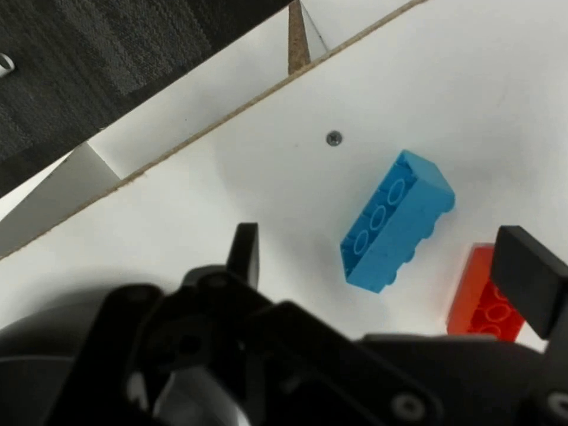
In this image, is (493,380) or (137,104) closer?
(493,380)

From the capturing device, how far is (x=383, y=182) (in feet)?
0.703

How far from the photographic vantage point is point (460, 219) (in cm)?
22.8

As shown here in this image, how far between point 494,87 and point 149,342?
177mm

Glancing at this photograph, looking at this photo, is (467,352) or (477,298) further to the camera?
(477,298)

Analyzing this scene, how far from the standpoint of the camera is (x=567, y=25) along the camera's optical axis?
0.577ft

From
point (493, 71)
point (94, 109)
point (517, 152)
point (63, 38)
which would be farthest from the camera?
point (94, 109)

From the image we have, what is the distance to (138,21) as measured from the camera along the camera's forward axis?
948 mm

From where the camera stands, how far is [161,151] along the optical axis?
0.550 metres

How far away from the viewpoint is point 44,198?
0.447 m

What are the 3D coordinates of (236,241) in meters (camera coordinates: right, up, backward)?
(-0.015, -0.009, -0.139)

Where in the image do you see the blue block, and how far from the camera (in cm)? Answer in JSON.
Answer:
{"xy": [402, 231], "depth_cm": 19.6}

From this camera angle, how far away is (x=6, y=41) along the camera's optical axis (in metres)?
0.977

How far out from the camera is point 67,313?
0.749 ft

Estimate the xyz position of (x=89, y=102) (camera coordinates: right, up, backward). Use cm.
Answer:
(-46.6, 26.4, -105.1)

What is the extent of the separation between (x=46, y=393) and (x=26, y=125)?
3.260 ft

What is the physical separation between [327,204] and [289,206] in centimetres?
2.0

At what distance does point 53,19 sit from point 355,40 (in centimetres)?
99.4

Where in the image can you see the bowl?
(3, 367)
